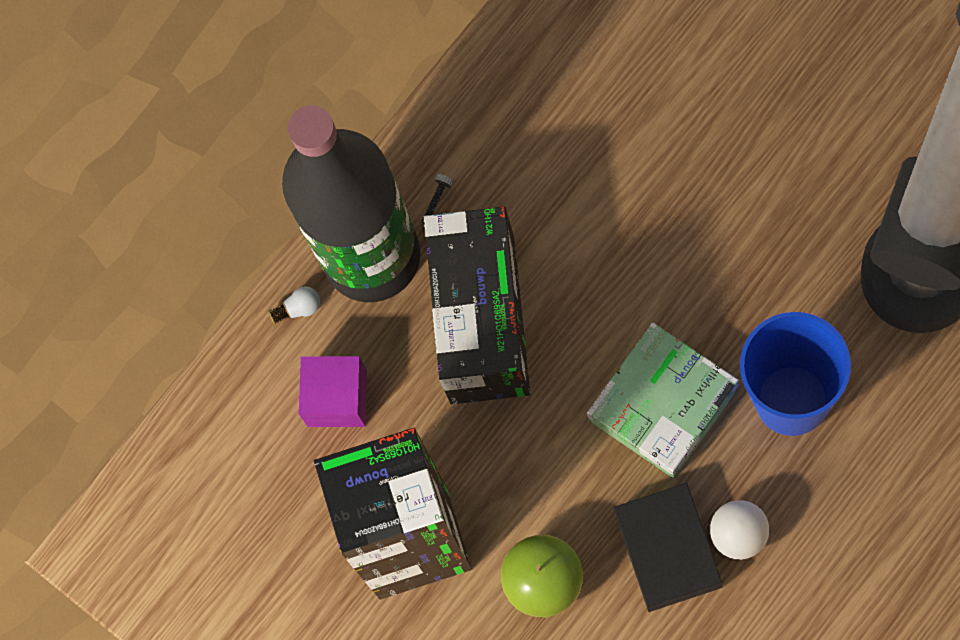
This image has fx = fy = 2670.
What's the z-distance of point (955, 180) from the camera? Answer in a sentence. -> Point (955, 180) sits 5.5 ft from the camera.
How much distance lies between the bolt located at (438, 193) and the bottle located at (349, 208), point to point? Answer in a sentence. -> distance from the bolt located at (438, 193) to the bottle located at (349, 208) is roughly 0.7 ft
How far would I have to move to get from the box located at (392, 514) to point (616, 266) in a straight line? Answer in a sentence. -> The distance separating the box located at (392, 514) and point (616, 266) is roughly 1.1 ft.
